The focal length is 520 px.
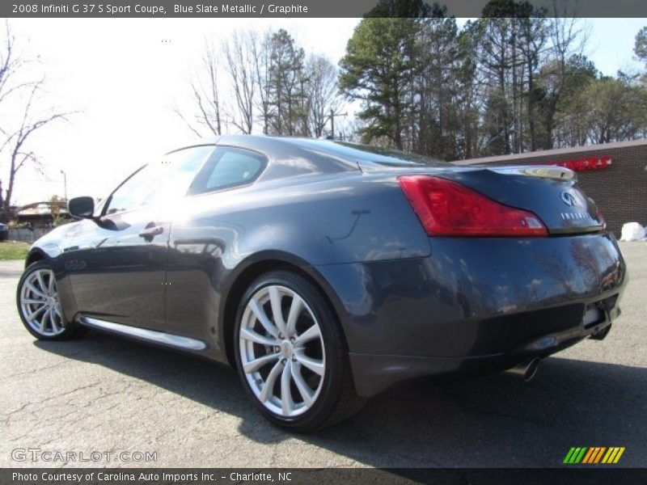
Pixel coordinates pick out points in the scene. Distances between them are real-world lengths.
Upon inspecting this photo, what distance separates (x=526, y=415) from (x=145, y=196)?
268 cm

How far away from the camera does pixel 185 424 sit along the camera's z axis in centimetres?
260

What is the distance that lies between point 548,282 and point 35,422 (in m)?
2.55

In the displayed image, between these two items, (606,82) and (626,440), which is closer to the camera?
(626,440)

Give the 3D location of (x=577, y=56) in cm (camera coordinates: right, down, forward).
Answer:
(1798, -1312, 3688)

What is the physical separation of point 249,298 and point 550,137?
40940 mm

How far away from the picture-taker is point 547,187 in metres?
2.38

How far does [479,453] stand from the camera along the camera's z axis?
2.23 m

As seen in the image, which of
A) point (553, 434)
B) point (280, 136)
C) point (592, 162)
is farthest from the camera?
point (592, 162)

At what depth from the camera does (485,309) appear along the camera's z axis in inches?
76.7

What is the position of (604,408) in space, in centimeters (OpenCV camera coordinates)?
(144, 85, 267)

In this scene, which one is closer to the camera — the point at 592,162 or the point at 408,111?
the point at 592,162

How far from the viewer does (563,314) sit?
2123mm

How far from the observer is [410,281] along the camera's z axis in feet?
6.72

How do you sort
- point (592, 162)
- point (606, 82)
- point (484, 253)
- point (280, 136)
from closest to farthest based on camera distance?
point (484, 253), point (280, 136), point (592, 162), point (606, 82)

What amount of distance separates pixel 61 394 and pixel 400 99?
131 feet

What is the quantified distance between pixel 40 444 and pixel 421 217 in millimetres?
2017

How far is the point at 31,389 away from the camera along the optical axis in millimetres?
3146

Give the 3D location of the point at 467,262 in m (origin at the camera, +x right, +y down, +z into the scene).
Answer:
(0.55, 0.08, 1.98)

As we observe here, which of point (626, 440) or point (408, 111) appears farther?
point (408, 111)

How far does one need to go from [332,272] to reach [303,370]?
0.55 m

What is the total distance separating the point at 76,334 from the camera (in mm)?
4297

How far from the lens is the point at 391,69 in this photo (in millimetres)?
39281
